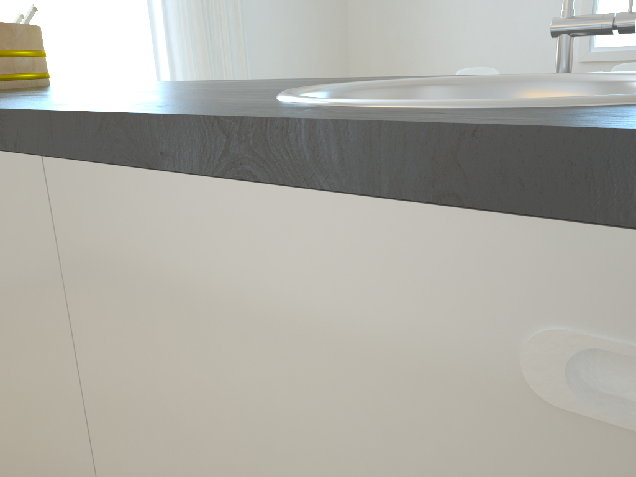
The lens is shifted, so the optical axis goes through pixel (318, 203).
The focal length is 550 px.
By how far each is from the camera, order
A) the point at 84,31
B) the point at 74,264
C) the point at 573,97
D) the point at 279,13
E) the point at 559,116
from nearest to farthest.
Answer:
the point at 559,116 → the point at 573,97 → the point at 74,264 → the point at 84,31 → the point at 279,13

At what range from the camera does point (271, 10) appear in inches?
156

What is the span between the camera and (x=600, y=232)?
0.23m

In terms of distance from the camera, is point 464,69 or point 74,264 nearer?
point 74,264

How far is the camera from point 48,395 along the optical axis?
60 centimetres

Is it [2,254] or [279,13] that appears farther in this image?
[279,13]

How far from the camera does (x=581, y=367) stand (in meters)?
0.26

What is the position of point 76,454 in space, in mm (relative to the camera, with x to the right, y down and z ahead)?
(-259, 269, 589)

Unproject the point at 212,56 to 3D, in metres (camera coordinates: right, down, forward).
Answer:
(-0.66, -0.92, 3.41)

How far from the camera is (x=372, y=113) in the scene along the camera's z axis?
32 cm

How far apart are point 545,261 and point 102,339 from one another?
401 mm

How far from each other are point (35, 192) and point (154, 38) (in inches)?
114

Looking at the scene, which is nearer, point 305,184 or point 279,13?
point 305,184

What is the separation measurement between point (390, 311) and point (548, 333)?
0.27 feet

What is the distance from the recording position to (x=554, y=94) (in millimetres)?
645

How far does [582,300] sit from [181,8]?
3320 mm

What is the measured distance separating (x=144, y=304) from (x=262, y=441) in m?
0.14

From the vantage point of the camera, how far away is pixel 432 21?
4.34 meters

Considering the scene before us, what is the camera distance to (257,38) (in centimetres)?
389

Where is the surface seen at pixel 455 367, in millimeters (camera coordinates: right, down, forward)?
(72, 86, 288)

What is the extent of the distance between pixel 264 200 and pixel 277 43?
154 inches

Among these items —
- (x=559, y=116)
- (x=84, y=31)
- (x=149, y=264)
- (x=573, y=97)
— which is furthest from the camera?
(x=84, y=31)

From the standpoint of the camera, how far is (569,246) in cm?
24
